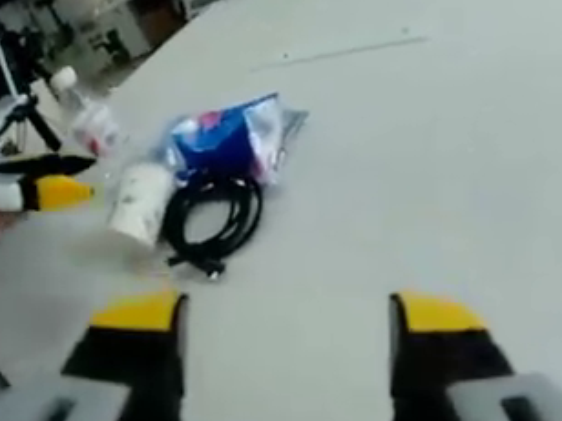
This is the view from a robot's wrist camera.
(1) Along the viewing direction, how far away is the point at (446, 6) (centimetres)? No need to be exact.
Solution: 50 cm or so.
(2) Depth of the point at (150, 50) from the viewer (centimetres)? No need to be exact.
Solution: That's 395 cm.
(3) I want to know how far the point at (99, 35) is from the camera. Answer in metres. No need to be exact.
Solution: It's 4.13 m away.
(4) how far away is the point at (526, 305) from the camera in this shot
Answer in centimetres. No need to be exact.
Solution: 20 cm, roughly.
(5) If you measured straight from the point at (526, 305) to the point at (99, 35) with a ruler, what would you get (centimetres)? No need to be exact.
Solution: The distance is about 516 cm.
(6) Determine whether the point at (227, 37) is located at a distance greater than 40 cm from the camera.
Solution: Yes.
